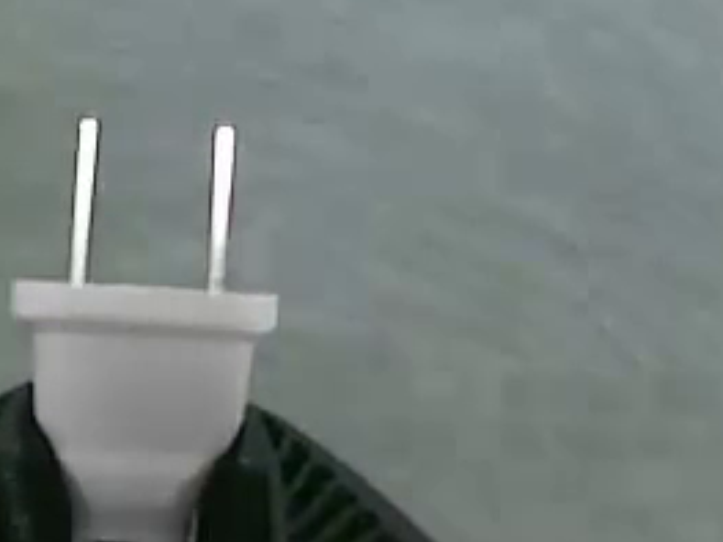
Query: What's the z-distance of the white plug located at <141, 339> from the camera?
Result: The white plug located at <141, 339> sits about 11.4 cm away.
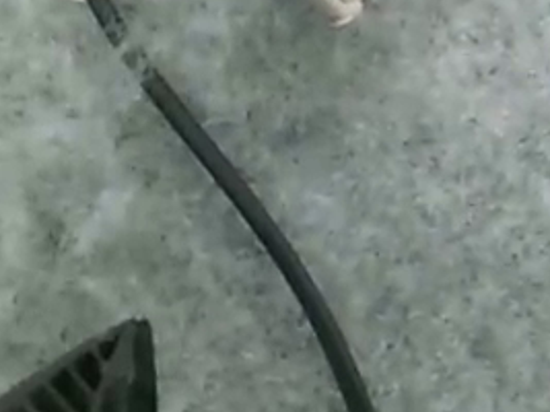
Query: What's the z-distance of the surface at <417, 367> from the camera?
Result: The surface at <417, 367> sits about 14.1 cm away.
